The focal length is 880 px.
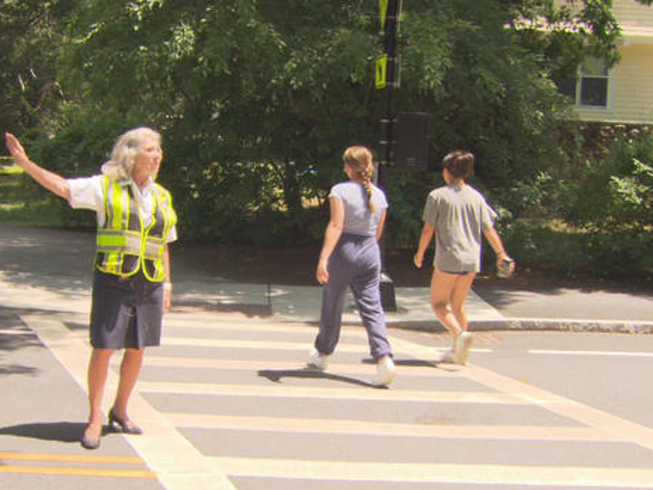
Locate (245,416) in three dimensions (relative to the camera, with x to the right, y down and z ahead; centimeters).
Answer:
(-57, 119, 611)

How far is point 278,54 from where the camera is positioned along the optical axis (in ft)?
36.2

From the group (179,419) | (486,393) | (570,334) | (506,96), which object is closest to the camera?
(179,419)

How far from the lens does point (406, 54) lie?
10.9 metres

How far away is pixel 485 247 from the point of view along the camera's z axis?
13.7 m

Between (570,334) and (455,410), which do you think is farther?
(570,334)

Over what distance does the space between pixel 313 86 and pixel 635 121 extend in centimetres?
1516

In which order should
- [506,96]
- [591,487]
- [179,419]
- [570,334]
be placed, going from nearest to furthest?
1. [591,487]
2. [179,419]
3. [570,334]
4. [506,96]

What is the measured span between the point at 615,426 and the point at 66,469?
3.77 meters

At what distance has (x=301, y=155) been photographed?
13192mm

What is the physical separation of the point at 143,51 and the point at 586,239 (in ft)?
22.9

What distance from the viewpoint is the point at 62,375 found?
275 inches

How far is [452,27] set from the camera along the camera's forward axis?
38.0 feet

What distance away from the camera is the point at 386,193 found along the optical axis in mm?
11925

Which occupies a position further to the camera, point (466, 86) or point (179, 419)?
point (466, 86)

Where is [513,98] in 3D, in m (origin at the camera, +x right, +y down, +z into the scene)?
(2.57, -2.01, 12.15)

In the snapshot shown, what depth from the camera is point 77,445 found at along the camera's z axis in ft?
17.4

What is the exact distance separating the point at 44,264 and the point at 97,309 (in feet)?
28.0

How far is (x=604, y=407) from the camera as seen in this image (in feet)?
22.3

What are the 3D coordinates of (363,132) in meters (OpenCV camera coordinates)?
(0.53, -1.62, 12.74)

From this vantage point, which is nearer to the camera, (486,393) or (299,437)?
(299,437)

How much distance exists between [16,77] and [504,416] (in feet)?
83.4

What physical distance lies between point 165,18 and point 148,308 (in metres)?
7.00
